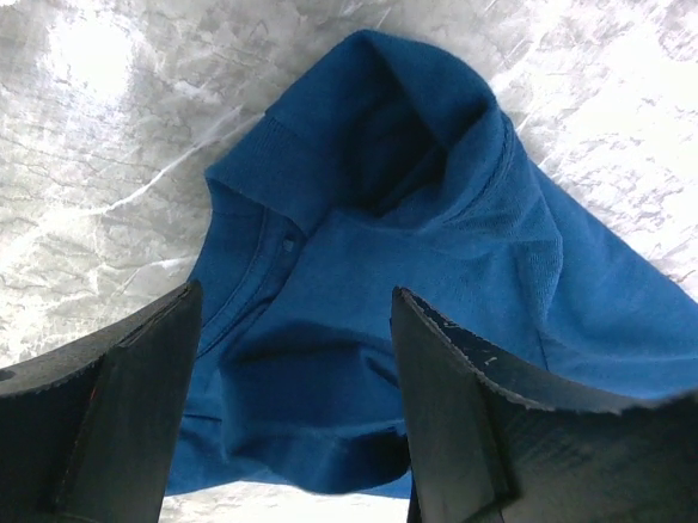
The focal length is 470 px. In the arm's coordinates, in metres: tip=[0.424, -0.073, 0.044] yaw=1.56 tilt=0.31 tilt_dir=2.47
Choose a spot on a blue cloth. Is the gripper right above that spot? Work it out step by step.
Blue cloth: pixel (385, 176)
Going straight down, the gripper lands at: (283, 243)
Error right in the picture ≈ 0.035 m
Error up in the picture ≈ 0.027 m
Picture right, in the arm's axes = (cos(yaw), sin(yaw)) = (cos(1.56), sin(1.56)) = (0.011, 1.000)
Picture up, in the arm's axes = (-sin(yaw), cos(yaw)) = (-1.000, 0.011)
Move = error right · picture right + error up · picture up = 0.035 · (0.011, 1.000) + 0.027 · (-1.000, 0.011) = (-0.027, 0.035) m
Target = tip + move = (0.424, -0.073) + (-0.027, 0.035) = (0.397, -0.038) m
Distance to move = √((-0.027)² + 0.035²) = 0.044 m
Lined up (within 0.02 m)? 0.044 ≥ 0.02, so no
